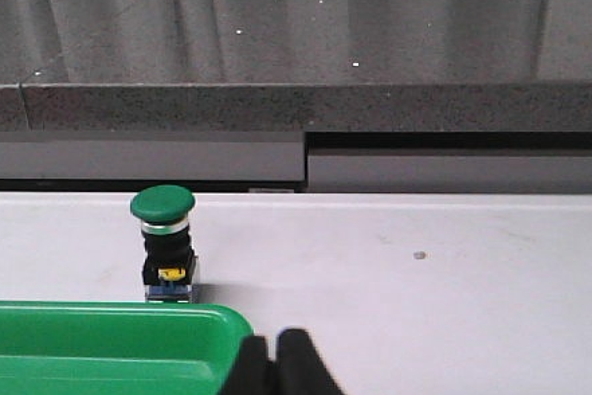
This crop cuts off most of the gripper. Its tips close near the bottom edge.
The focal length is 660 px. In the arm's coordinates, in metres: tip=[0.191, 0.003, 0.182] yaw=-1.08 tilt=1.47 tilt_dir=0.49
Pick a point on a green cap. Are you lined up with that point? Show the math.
Green cap: pixel (160, 204)
Going straight down, the gripper lands: below the picture
Gap right in the picture: about -0.070 m
Gap up in the picture: about 0.259 m
Picture right, in the arm's axes = (cos(yaw), sin(yaw)) = (cos(-1.08), sin(-1.08)) = (0.471, -0.882)
Picture up, in the arm's axes = (-sin(yaw), cos(yaw)) = (0.882, 0.471)
Move = gap right * picture right + gap up * picture up = -0.070 * (0.471, -0.882) + 0.259 * (0.882, 0.471) = (0.195, 0.184) m
New position = tip + move = (0.191, 0.003) + (0.195, 0.184) = (0.386, 0.187) m
Distance to move = sqrt(0.195^2 + 0.184^2) = 0.268 m
Lined up (within 0.02 m)? 0.268 >= 0.02, so no
